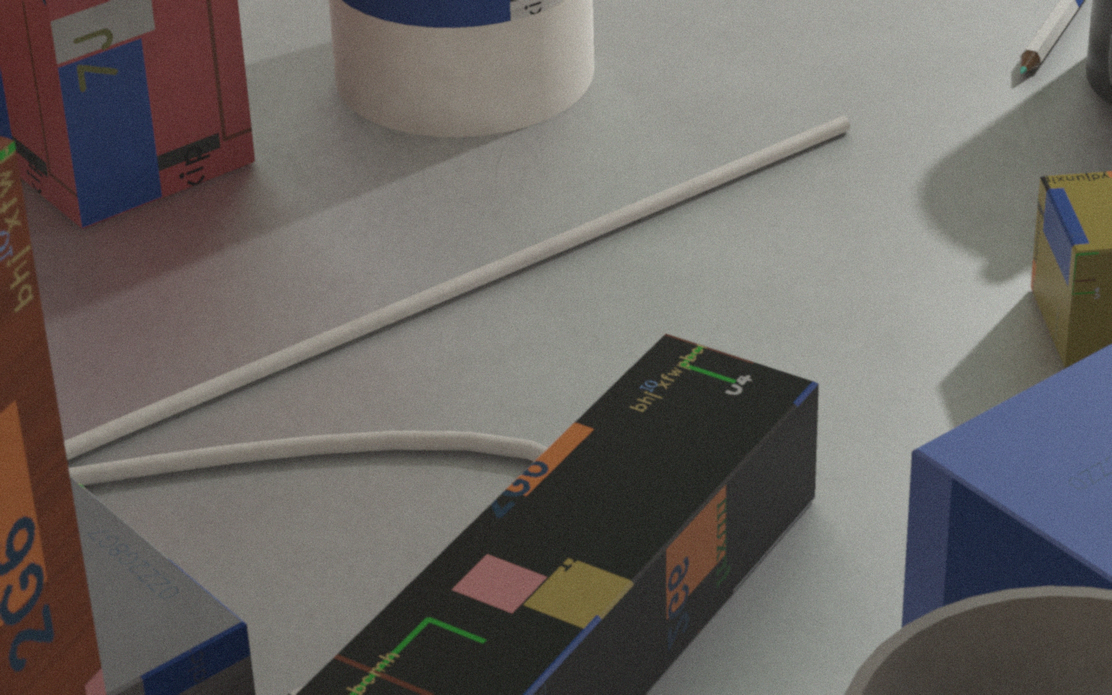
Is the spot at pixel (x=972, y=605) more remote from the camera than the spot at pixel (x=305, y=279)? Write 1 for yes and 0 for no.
0
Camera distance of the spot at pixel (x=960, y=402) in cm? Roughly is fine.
Roughly 75 cm.
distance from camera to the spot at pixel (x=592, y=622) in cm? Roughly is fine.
Looks like 62 cm.
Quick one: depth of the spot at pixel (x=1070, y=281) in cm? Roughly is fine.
Roughly 75 cm from the viewpoint.
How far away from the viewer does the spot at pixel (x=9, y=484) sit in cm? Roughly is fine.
Its depth is about 39 cm.
